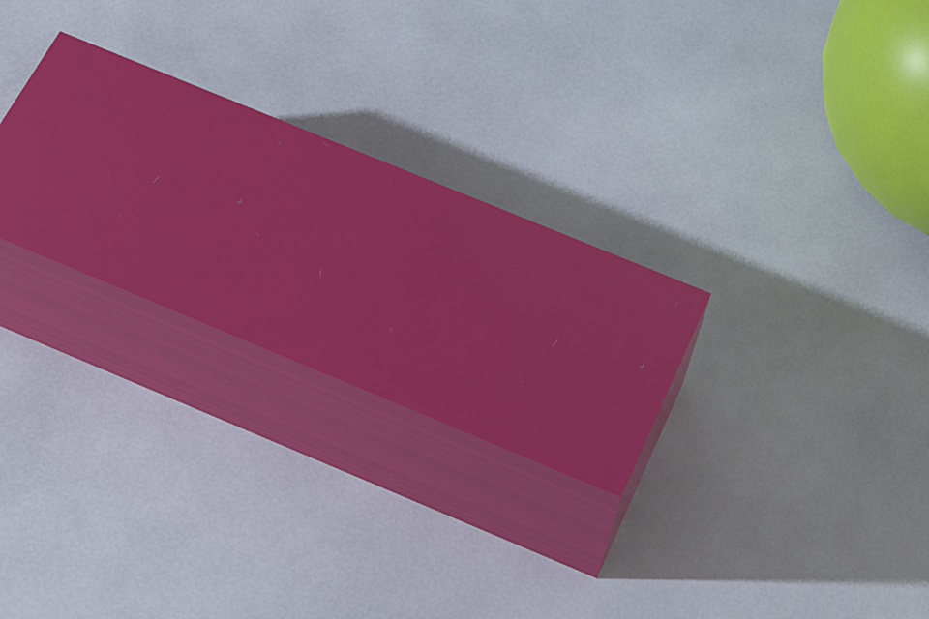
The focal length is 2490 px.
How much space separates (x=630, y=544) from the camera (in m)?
0.483

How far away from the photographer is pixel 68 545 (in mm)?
474

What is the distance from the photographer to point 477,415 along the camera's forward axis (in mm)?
453

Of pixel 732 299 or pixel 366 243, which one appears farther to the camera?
pixel 732 299

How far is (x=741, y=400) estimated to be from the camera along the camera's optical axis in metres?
0.500

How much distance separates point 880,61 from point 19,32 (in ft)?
0.598

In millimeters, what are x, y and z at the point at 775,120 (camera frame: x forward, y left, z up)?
(535, -67, 41)

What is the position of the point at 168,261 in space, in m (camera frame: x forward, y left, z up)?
(0.465, 0.055, 0.009)

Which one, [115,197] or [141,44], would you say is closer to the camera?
[115,197]

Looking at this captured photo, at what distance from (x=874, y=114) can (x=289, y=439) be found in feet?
0.427

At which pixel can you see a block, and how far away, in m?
[337, 302], 0.463 m

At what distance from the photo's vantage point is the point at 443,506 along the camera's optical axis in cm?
48.0

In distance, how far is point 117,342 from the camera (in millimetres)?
481

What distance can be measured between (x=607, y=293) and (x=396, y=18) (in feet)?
0.339

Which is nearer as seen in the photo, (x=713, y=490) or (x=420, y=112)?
(x=713, y=490)

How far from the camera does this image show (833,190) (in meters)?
0.527

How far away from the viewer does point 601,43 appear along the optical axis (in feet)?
1.777

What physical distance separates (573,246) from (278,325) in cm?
5.8
